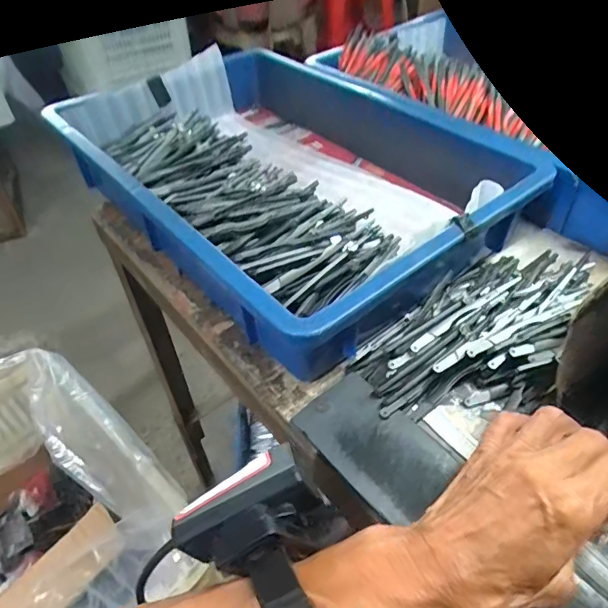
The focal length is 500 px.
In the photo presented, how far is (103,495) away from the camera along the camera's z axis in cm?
69.9

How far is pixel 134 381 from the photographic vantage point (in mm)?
1074

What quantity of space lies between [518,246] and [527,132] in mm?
122

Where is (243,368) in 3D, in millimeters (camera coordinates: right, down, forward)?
(-45, 48, 370)

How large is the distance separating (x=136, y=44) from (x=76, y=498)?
1044 mm

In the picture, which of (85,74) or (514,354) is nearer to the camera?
(514,354)

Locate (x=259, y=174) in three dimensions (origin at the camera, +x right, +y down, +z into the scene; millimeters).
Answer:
(-39, -113, 435)

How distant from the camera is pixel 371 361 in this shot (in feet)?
1.181

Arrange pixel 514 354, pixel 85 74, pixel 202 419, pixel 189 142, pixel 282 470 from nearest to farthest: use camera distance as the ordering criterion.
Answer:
pixel 282 470, pixel 514 354, pixel 189 142, pixel 202 419, pixel 85 74

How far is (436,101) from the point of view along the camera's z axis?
0.526m

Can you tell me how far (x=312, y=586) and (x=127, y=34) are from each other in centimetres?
129.4

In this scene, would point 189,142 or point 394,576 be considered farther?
point 189,142

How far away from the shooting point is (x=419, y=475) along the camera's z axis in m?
0.294

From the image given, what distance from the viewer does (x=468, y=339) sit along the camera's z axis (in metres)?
0.340

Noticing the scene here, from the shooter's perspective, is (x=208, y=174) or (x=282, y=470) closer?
(x=282, y=470)

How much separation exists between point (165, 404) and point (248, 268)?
2.653ft

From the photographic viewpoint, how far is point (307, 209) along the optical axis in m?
0.381

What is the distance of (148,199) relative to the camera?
0.418 meters

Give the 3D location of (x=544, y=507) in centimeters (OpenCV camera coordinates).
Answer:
(9.9, 8.4, 20.5)

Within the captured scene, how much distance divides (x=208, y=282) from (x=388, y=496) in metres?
0.218

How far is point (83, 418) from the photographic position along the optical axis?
0.668 m

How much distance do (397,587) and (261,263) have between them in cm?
22.1

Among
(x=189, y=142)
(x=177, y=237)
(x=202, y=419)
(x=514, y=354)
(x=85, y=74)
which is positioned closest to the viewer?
(x=514, y=354)
